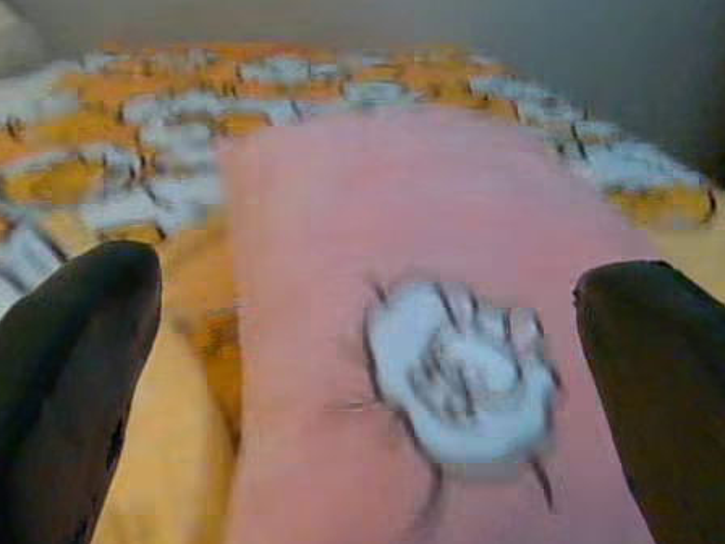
Q1. Is the surface at column 345, row 170 out past 50 centimetres from the camera? True or false?
A1. false

Q2. Tell me the distance from the viewpoint to the pillow at pixel column 440, row 376.
A2. 24.3 centimetres

Q3. What depth would a depth sensor at the camera report for the surface at column 72, row 165?
A3. 69.7 centimetres

Q4. depth of the surface at column 288, row 246
A4. 31.4 centimetres

Q5. In terms of depth, which comes first from the camera: the surface at column 337, row 76 or the surface at column 546, row 436?
A5. the surface at column 546, row 436

Q6. Can you tell how far the surface at column 651, row 201 is from the camera?
A6. 64.5 centimetres

Q7. How far is it from the surface at column 337, row 76 over to the surface at column 288, row 246?
A7. 84.3 centimetres

